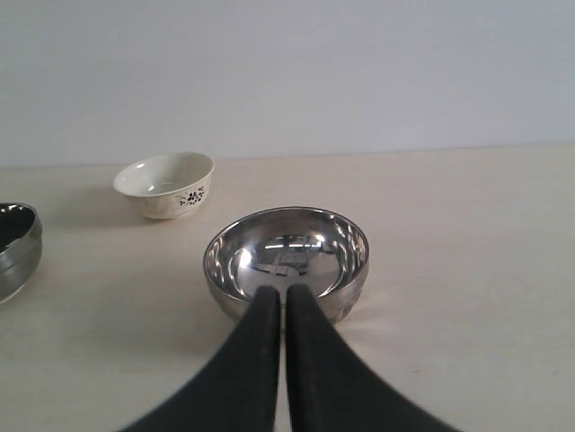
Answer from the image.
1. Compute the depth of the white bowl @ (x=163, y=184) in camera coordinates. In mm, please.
About 612 millimeters from the camera.
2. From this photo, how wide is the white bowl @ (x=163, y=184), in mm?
It measures about 111 millimeters.
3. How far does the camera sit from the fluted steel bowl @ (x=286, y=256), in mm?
Close to 404 millimeters.
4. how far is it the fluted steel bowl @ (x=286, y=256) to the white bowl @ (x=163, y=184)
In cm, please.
That's roughly 27.7 centimeters.
